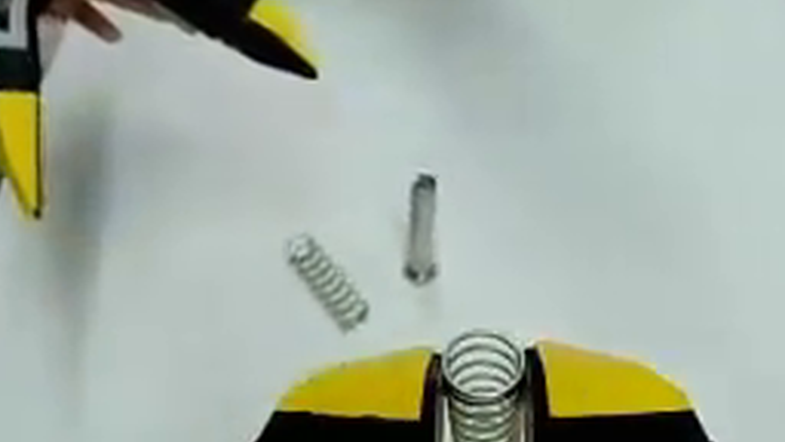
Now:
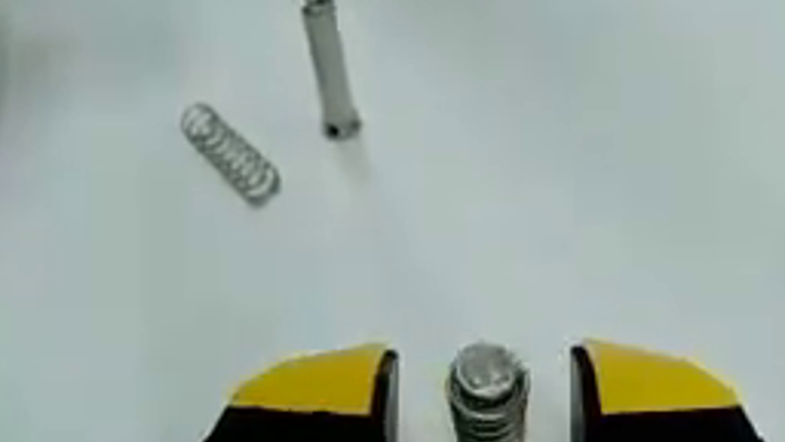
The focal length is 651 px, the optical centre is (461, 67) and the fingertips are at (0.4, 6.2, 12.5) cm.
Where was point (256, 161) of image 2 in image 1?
[347, 289]
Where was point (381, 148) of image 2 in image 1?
[452, 297]
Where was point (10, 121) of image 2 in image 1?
[121, 212]
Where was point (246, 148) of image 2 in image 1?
[339, 276]
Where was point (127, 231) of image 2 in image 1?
[235, 337]
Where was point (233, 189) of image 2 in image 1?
[326, 312]
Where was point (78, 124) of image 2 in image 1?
[189, 231]
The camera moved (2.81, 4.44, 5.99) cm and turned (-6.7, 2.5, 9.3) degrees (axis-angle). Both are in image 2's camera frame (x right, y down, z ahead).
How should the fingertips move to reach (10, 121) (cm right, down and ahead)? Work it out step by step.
In image 1: (121, 212)
Lens distortion: too large to triangulate
Depth by eye ≈ 26.2 cm
Right of the camera ≈ -22.1 cm
Down from the camera ≈ 2.7 cm
From the fingertips = (right, down, depth) − fingertips = (-22.1, 2.7, 26.2) − (0.4, 6.2, 12.5) = (-22.5, -3.5, 13.7) cm
Between the fingers? no
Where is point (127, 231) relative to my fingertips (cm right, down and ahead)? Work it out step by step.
In image 1: (235, 337)
Lens distortion: too large to triangulate
Depth by eye ≈ 21.0 cm
Right of the camera ≈ -12.2 cm
Down from the camera ≈ 6.0 cm
From the fingertips = (right, down, depth) − fingertips = (-12.2, 6.0, 21.0) − (0.4, 6.2, 12.5) = (-12.6, -0.2, 8.5) cm
Between the fingers? no
